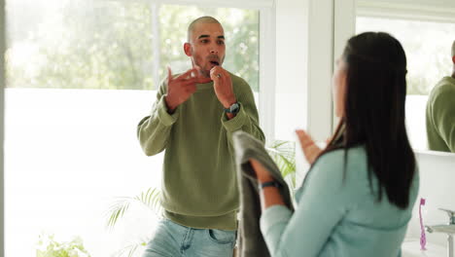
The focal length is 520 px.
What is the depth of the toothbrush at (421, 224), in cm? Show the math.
Edges: (422, 197), (422, 250)
Physical size across the line of sight ≈ 22.2 cm
Size in the image = 250 − 197 = 53 px
Distance = focal length × physical size ÷ size in the image = 520 × 22.2 ÷ 53 = 217.8 cm
